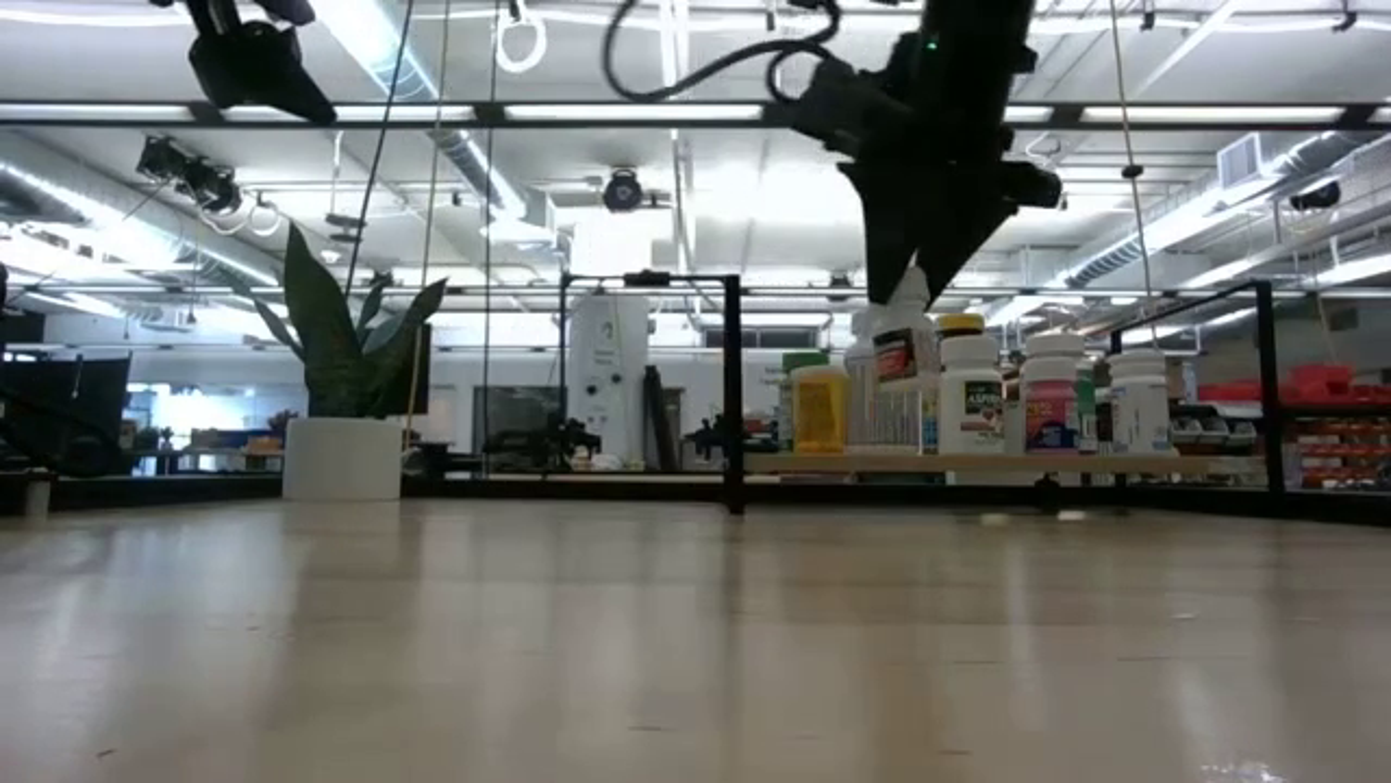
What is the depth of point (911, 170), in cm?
34.9
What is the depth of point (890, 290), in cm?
39.3
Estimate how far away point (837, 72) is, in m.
0.403
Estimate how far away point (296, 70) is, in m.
0.424
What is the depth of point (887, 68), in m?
0.396
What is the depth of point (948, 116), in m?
0.365
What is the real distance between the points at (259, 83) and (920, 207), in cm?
38.3
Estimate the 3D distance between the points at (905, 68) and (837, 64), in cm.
3.8
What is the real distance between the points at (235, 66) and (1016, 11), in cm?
43.6
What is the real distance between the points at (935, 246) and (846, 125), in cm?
12.1
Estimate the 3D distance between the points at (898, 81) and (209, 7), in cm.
39.3
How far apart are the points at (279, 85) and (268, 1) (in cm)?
8.1
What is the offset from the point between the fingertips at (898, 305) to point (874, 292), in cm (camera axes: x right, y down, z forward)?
-1.7, -0.6, -1.3
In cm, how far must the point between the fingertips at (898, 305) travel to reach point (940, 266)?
3.3
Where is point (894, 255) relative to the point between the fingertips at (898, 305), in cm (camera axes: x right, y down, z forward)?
-1.1, -2.3, -3.0
